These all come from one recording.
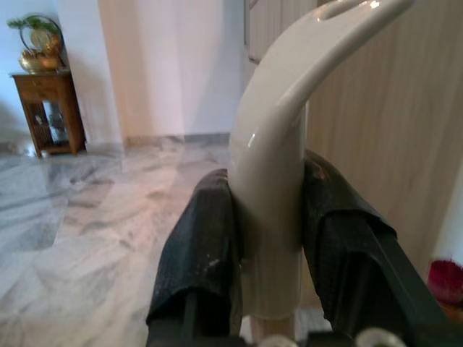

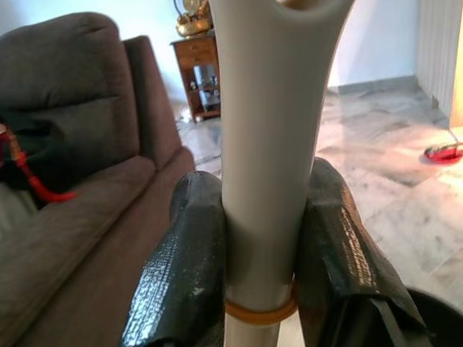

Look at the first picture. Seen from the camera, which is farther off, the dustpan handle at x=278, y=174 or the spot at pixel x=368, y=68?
the spot at pixel x=368, y=68
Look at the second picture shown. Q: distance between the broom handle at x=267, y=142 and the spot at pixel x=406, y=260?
~116.2cm
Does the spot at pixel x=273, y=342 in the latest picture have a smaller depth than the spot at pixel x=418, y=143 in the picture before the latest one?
yes
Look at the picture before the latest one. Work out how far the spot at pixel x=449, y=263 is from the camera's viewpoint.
~74.6cm
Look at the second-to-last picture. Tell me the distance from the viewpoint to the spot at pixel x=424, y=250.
~85.4cm
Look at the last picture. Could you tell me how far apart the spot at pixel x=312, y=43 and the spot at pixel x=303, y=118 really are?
~1.4cm
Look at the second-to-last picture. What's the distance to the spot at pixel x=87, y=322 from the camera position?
~90.7cm
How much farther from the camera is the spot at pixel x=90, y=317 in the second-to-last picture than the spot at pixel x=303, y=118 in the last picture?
86.0cm
